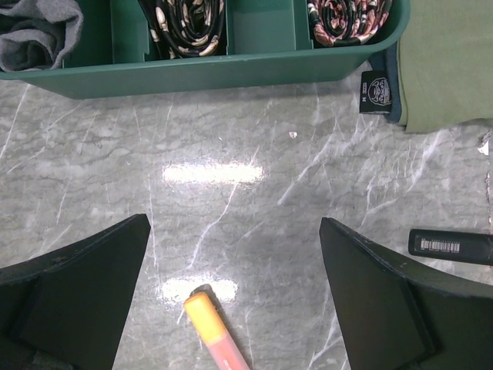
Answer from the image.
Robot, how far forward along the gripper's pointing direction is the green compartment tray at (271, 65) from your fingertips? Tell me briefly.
Close to 5.0 inches.
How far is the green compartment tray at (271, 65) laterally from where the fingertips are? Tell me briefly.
It comes to 0.9 inches to the right.
